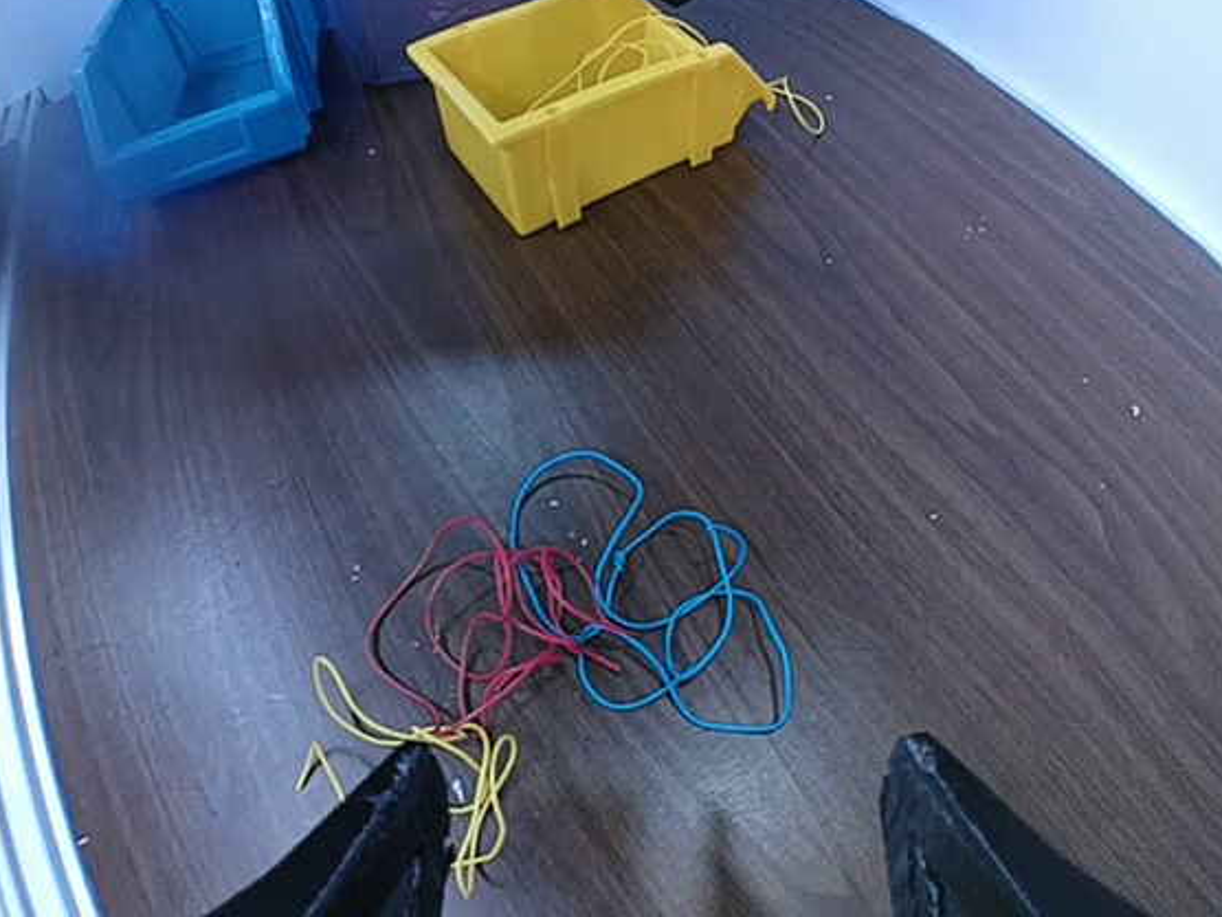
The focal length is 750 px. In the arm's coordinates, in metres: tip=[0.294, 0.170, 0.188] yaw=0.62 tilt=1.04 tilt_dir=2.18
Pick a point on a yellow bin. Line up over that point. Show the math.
Yellow bin: at (548, 135)
Where the gripper would land: (664, 826)
Offset right in the image ~ -0.051 m
Offset up in the image ~ 0.288 m
Image right, in the arm's axes = (cos(yaw), sin(yaw)) = (cos(0.62), sin(0.62)) = (0.814, 0.581)
Image up, in the arm's axes = (-sin(yaw), cos(yaw)) = (-0.581, 0.814)
Move = offset right * image right + offset up * image up = -0.051 * (0.814, 0.581) + 0.288 * (-0.581, 0.814) = (-0.209, 0.205) m
Target = tip + move = (0.294, 0.170) + (-0.209, 0.205) = (0.085, 0.375) m
Distance to move = sqrt((-0.209)**2 + 0.205**2) = 0.293 m
Lined up before the move (within 0.02 m)? 0.293 >= 0.02, so no
